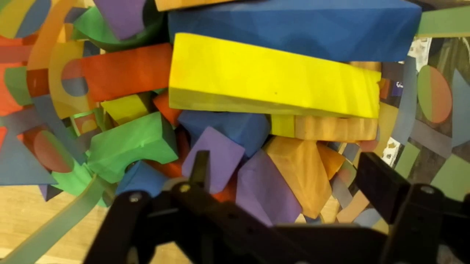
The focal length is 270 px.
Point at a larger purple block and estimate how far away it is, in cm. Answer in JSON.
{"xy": [266, 191], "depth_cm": 24.1}
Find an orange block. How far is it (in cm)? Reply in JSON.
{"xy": [299, 172], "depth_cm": 24.1}
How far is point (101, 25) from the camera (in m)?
0.22
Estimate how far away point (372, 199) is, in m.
0.14
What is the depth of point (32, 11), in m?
0.18
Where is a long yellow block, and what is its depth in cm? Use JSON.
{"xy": [274, 77], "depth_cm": 18.4}
